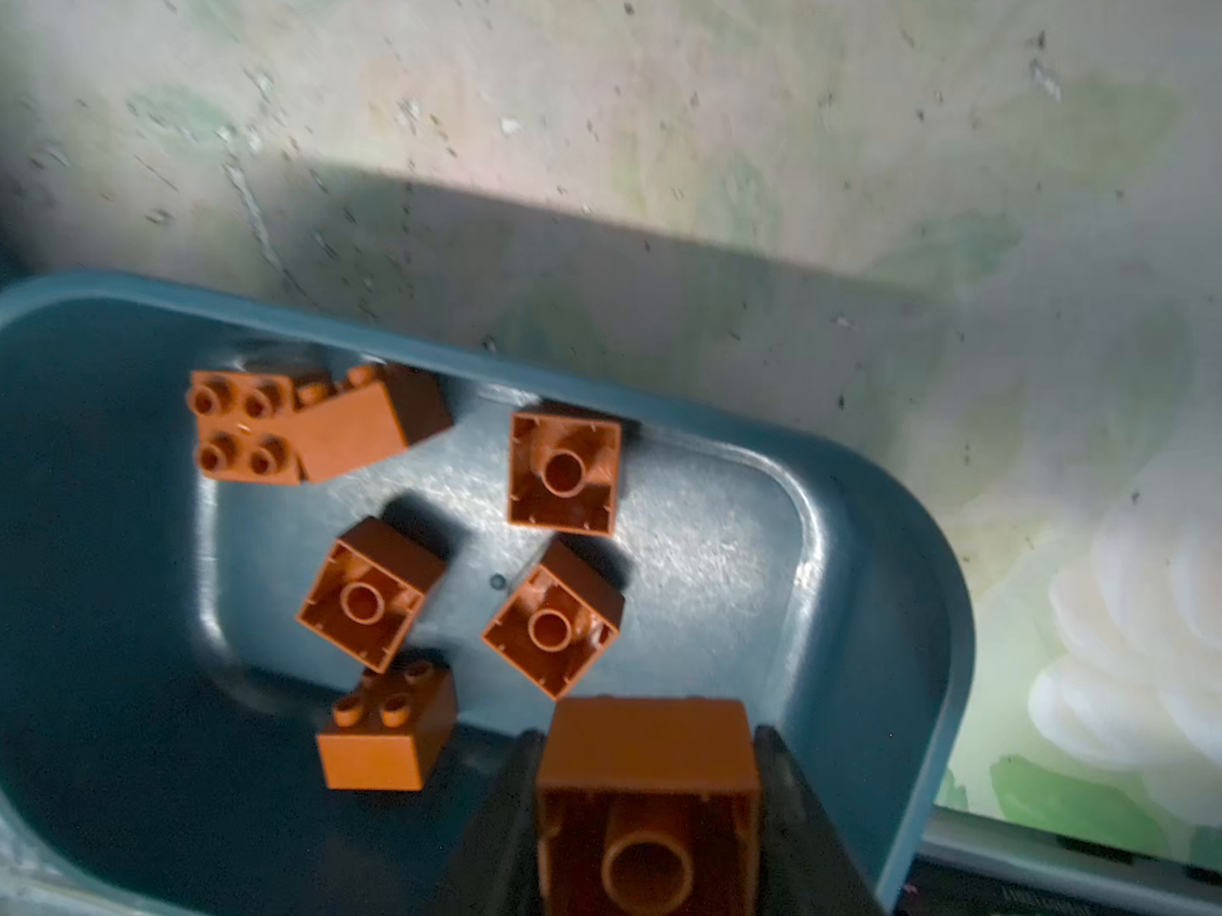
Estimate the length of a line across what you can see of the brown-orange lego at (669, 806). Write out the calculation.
Actual size: about 2.8 cm
Opposite edges: (537, 806), (759, 806)
Size in pixels = 759 - 537 = 222 px
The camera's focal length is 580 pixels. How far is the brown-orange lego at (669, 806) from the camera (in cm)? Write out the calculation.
Distance from the camera = focal length * actual size / size in pixels = 580 * 2.8 / 222 = 7.3 cm
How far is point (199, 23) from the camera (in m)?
0.173
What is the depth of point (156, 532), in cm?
19.2
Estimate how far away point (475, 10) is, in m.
0.166
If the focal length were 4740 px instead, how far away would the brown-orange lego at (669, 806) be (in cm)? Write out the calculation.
Distance from the camera = focal length * actual size / size in pixels = 4740 * 2.8 / 222 = 59.8 cm
